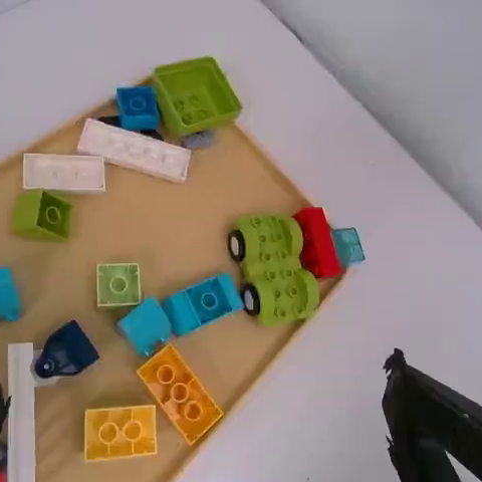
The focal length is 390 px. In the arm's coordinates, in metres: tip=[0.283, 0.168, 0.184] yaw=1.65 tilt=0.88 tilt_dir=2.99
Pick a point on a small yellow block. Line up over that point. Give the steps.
Small yellow block: at (166, 374)
Going straight down, the gripper lands at: (118, 399)
Error right in the picture ≈ 0.032 m
Error up in the picture ≈ 0.017 m
Picture right, in the arm's axes = (cos(yaw), sin(yaw)) = (cos(1.65), sin(1.65)) = (-0.079, 0.997)
Picture up, in the arm's axes = (-sin(yaw), cos(yaw)) = (-0.997, -0.079)
Move = error right × picture right + error up × picture up = 0.032 × (-0.079, 0.997) + 0.017 × (-0.997, -0.079) = (-0.019, 0.031) m
Target = tip + move = (0.283, 0.168) + (-0.019, 0.031) = (0.264, 0.199) m
Length of the move = √((-0.019)² + 0.031²) = 0.036 m
Lined up already (within 0.02 m)? 0.036 ≥ 0.02, so no
